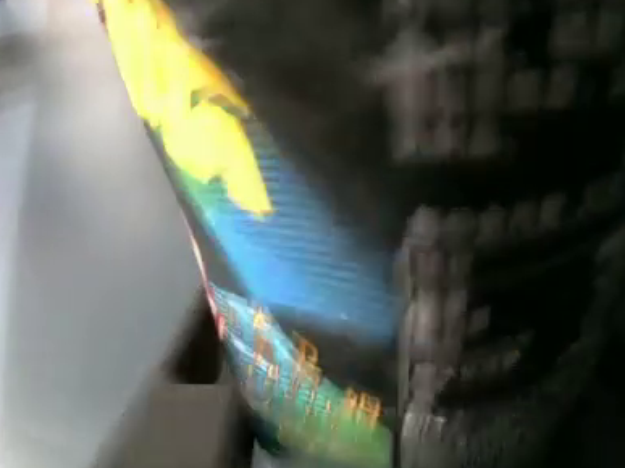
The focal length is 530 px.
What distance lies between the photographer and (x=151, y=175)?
0.245m

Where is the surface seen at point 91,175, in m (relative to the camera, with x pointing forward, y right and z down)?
(0.251, -0.101, -0.027)

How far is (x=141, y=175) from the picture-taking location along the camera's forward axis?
246mm

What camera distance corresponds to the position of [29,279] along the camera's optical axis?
21.3 cm

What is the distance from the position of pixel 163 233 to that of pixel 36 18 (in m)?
0.242

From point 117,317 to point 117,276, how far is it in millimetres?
19

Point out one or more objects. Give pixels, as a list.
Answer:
- can [244, 228]

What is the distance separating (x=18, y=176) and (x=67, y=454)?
0.146m

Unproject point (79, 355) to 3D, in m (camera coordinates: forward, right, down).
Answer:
(0.187, -0.080, 0.042)

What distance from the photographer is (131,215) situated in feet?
0.753

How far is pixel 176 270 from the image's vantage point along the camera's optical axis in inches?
8.13

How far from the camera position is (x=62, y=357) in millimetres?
188

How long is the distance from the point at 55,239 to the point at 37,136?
79 mm

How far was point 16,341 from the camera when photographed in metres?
0.194

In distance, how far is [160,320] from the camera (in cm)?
19.2
